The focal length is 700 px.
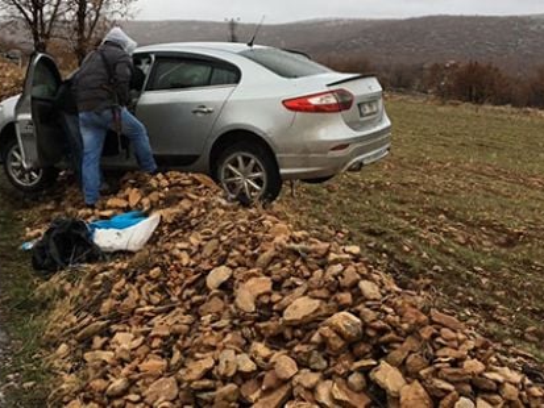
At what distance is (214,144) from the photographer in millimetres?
6616

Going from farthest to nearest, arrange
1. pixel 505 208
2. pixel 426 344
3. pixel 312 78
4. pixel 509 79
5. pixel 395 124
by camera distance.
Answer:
pixel 509 79 → pixel 395 124 → pixel 505 208 → pixel 312 78 → pixel 426 344

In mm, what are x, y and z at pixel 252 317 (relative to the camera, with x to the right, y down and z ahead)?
(-116, 665, 4088)

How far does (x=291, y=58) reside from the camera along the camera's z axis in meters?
6.98

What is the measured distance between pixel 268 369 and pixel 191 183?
3.32m

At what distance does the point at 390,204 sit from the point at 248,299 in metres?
5.23

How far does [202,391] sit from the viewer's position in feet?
11.9

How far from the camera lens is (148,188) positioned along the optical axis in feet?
22.0

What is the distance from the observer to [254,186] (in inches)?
256

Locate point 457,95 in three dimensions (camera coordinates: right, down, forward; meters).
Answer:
(11.70, -6.85, 44.52)

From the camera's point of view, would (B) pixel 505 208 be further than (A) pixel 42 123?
Yes

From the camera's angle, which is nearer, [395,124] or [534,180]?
[534,180]

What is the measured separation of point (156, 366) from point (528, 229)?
5946mm

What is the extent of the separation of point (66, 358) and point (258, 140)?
9.56ft

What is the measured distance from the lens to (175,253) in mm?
5080

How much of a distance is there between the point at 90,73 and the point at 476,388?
4.52 meters

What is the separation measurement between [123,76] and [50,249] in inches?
72.5

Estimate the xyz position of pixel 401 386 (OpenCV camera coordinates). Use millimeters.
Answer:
(612, 866, 3346)

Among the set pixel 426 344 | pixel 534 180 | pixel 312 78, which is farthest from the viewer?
pixel 534 180

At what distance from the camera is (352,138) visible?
629 cm

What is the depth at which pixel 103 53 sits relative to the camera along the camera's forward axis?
254 inches

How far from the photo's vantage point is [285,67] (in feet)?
21.6

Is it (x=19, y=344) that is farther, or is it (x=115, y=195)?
(x=115, y=195)
